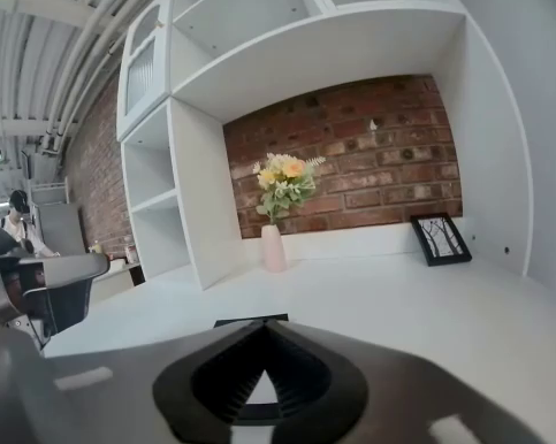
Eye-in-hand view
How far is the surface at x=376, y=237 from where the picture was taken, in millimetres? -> 437 mm
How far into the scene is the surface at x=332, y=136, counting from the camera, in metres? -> 0.52 m
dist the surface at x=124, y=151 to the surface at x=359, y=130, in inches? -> 30 in
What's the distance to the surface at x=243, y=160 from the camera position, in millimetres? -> 628 mm
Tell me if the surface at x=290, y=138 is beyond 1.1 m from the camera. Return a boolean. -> false
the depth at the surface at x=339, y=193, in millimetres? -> 541 mm
